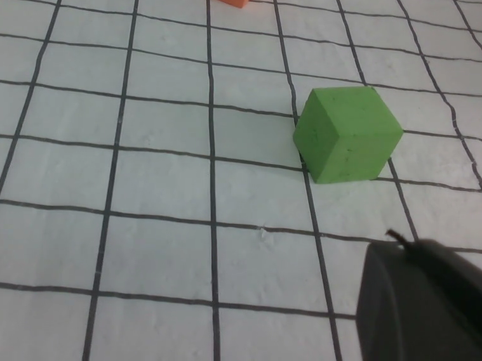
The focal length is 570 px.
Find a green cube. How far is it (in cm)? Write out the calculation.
Location: (349, 130)
Endpoints: (293, 137), (402, 130)
Apparent size = sqrt((402 - 293)**2 + (137 - 130)**2) = 109 px
Physical size ~ 5.6 cm
Distance = focal length * physical size / apparent size = 570 * 5.6 / 109 = 29.3 cm
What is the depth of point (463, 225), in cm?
29.3
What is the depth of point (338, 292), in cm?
25.2
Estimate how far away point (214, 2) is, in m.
0.412
